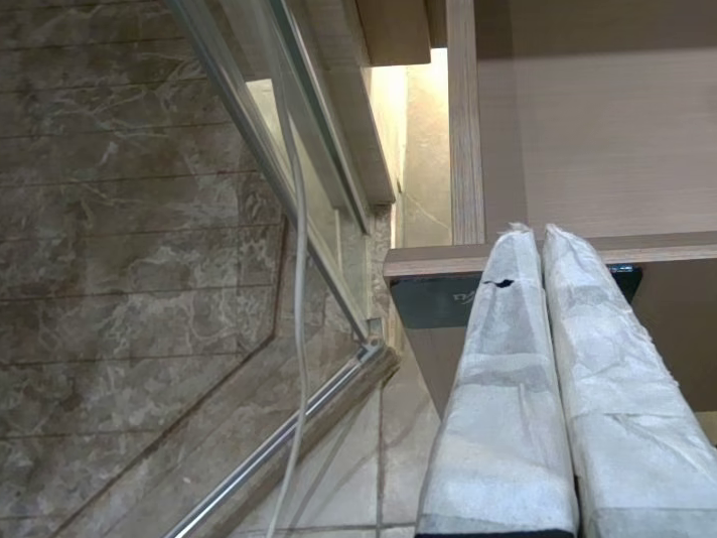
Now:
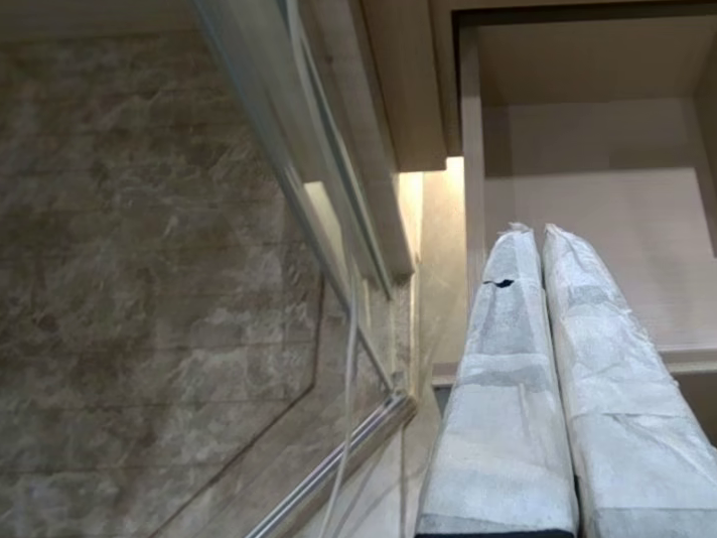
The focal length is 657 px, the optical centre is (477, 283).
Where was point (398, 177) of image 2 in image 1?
[369, 71]
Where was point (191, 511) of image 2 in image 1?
[122, 487]
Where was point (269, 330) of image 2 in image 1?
[221, 272]
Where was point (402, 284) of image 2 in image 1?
[380, 215]
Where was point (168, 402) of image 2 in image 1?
[97, 357]
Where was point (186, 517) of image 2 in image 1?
[114, 494]
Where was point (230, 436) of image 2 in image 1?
[170, 397]
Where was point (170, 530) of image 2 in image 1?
[93, 510]
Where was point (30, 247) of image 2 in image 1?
out of view
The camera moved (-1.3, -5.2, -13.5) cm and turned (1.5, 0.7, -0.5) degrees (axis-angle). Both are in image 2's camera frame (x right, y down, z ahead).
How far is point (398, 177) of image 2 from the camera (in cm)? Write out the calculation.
Match in image 1: (369, 71)
Lens distortion: small
With the camera's turn undone = (369, 71) rotated by (-1.5, -0.7, 0.5) degrees = (363, 88)
Disparity in y = 88 − 177 = -89 px
Pixels from centre = 88 − 283 = -195 px
Depth = (focal length × move down − pixels from centre × move ahead) ÷ disparity = (657 × (-5.2) − (-195) × (-13.5)) ÷ (-89) = (-3416.4 − 2632.5) ÷ (-89) = -6048.9 ÷ (-89) = 68.0 cm
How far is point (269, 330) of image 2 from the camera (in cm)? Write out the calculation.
Match in image 1: (221, 272)
Lens distortion: small
With the camera's turn undone = (221, 272) rotated by (-1.5, -0.7, 0.5) degrees = (212, 287)
Disparity in x = 212 − 269 = -57 px
Pixels from centre = 212 − 477 = -265 px
Depth = (focal length × move right − pixels from centre × move ahead) ÷ disparity = (657 × (-1.3) − (-265) × (-13.5)) ÷ (-57) = (-854.1 − 3577.5) ÷ (-57) = -4431.6 ÷ (-57) = 77.7 cm
